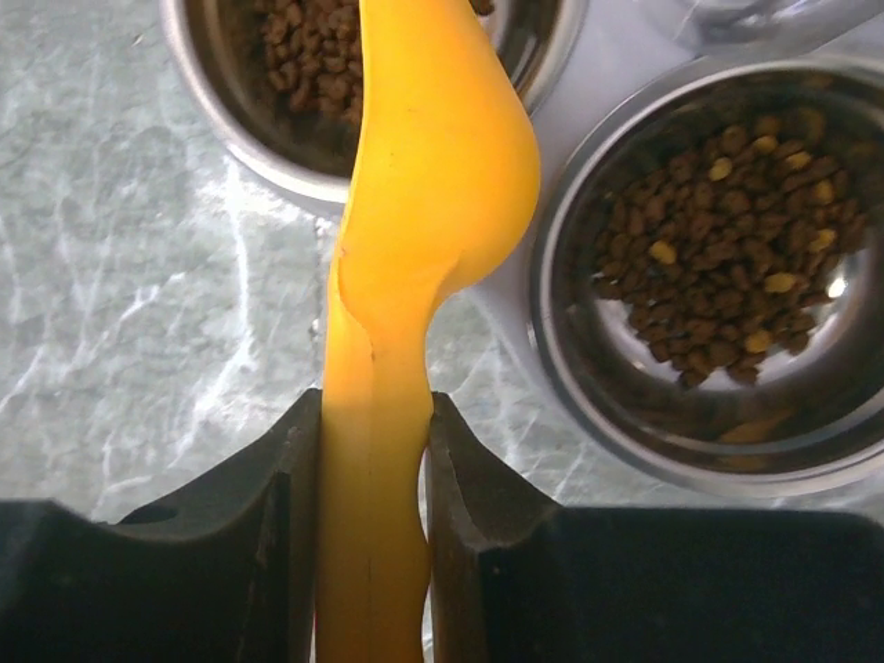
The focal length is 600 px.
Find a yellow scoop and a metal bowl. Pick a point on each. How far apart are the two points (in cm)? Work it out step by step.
Yellow scoop: at (444, 192), depth ~ 12.2 cm
Metal bowl: at (851, 404), depth ~ 19.2 cm
Gap in the image plane ~ 14.7 cm
Depth gap = 19.2 - 12.2 = 7.0 cm
Straight-line distance = sqrt(gap in the image plane**2 + depth gap**2) = sqrt(14.7**2 + 7.0**2) = 16.3 cm
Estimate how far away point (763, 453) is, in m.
0.195
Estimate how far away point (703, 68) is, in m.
0.164
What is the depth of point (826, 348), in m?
0.204
